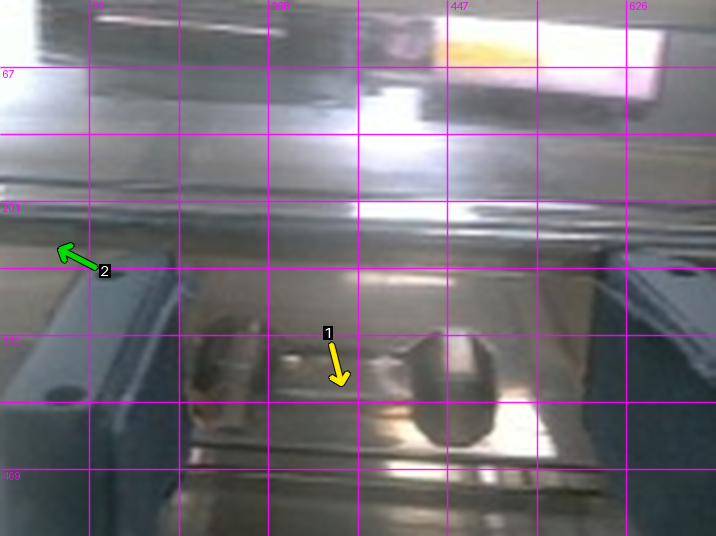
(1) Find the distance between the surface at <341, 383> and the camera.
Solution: Approximately 9.7 cm.
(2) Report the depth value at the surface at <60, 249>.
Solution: Roughly 9.2 cm.
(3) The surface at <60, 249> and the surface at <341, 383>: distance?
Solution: 3.2 cm
